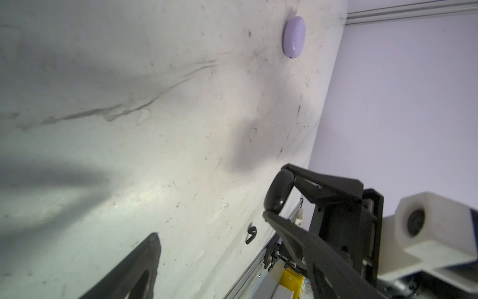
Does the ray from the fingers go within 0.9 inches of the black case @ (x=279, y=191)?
no
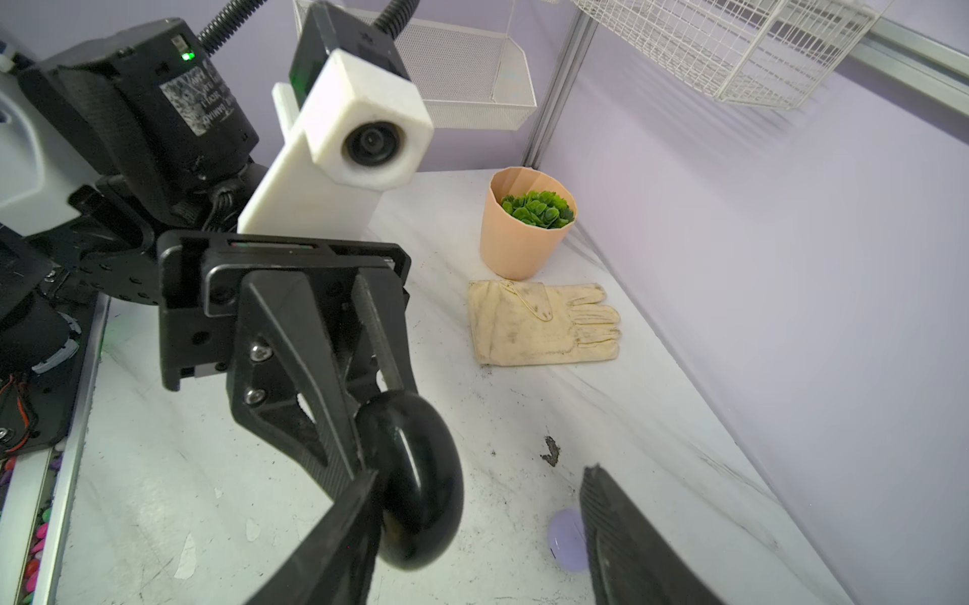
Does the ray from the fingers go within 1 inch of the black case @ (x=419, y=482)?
yes
